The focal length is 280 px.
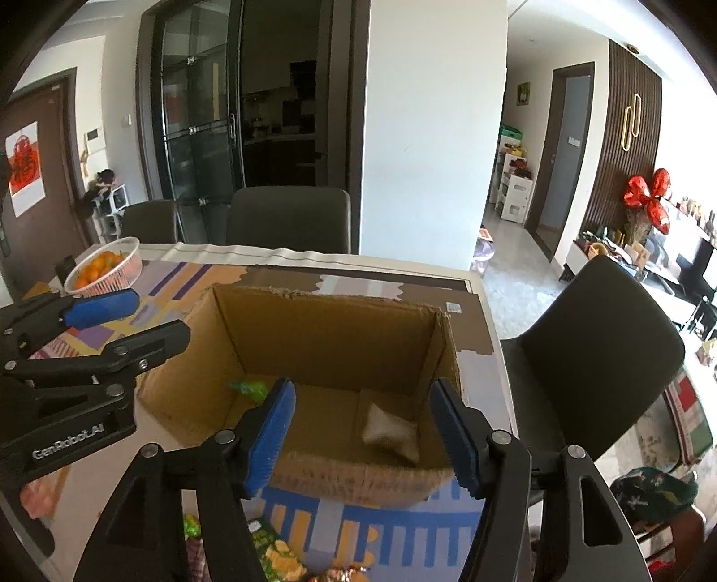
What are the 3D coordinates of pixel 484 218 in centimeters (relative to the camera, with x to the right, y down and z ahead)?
(147.4, -109.0, 299.2)

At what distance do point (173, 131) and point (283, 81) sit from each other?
6.759 feet

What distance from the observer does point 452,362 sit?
196mm

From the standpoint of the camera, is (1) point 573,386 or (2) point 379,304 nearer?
(2) point 379,304

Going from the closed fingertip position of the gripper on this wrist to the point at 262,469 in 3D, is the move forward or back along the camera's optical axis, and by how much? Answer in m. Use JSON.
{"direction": "back", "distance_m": 0.059}

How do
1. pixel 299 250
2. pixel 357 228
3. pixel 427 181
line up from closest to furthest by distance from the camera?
1. pixel 299 250
2. pixel 427 181
3. pixel 357 228

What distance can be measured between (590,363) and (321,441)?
576 millimetres

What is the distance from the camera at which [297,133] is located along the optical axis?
2.864 metres

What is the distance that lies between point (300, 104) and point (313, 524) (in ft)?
12.538

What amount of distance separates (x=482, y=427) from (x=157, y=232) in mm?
987

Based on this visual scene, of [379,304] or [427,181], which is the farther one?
[427,181]

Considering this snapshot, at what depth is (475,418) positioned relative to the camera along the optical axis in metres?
0.084

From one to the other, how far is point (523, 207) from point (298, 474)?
3.622 metres

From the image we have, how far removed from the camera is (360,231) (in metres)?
1.376

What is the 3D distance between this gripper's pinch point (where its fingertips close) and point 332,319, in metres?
0.134

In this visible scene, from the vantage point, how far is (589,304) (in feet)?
1.591

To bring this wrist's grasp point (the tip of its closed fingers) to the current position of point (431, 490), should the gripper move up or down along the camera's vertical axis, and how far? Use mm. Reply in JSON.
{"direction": "down", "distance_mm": 87}

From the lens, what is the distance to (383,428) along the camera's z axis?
0.274 m

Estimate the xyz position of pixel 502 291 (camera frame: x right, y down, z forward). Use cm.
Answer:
(101.5, -12.1, 182.8)

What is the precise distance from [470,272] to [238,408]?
52.3 cm

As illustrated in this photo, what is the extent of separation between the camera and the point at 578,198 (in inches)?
66.45

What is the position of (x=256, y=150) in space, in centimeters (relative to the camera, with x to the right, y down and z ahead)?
(-133.2, -198.2, 287.0)

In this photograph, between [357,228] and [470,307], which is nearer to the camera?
[470,307]

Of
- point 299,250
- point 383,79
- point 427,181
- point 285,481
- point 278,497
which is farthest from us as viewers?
point 427,181

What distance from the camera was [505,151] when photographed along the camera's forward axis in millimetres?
2824

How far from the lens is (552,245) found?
8.153ft

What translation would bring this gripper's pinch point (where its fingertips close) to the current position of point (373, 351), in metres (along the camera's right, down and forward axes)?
(0.010, 0.008, 0.151)
